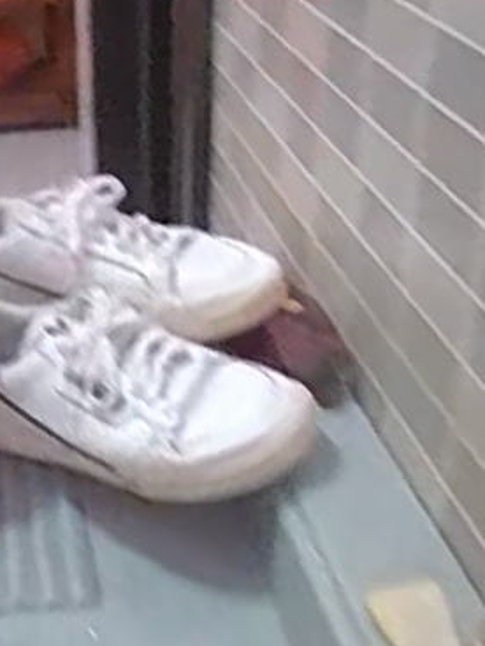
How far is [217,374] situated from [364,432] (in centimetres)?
10.6

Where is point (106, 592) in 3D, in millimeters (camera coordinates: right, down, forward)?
(-85, 162, 630)

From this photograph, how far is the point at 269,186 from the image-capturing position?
0.810m

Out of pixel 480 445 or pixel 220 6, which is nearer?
pixel 480 445

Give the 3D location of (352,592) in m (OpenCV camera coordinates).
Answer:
(0.055, 0.138, 0.554)

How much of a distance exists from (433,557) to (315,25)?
1.096ft

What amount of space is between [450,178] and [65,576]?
0.336m

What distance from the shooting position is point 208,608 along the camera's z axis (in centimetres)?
62.9

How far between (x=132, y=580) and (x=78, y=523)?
0.179ft

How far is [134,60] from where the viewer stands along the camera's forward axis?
1.421 metres

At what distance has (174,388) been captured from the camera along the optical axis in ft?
2.040

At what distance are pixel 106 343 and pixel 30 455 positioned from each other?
0.320 ft

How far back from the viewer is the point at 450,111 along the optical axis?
1.651 feet

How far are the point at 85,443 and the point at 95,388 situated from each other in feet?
0.125

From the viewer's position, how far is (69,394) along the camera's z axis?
2.058 feet

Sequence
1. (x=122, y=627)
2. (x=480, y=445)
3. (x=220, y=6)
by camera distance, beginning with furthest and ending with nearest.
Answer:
1. (x=220, y=6)
2. (x=122, y=627)
3. (x=480, y=445)

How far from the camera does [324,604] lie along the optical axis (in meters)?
0.565

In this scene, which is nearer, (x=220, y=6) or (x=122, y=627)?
(x=122, y=627)

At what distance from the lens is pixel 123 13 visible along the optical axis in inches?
55.09

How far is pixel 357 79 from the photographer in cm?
60.3

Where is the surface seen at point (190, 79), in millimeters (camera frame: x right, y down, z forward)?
(-70, -332, 1327)

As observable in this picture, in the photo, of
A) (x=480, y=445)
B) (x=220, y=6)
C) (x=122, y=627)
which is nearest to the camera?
(x=480, y=445)
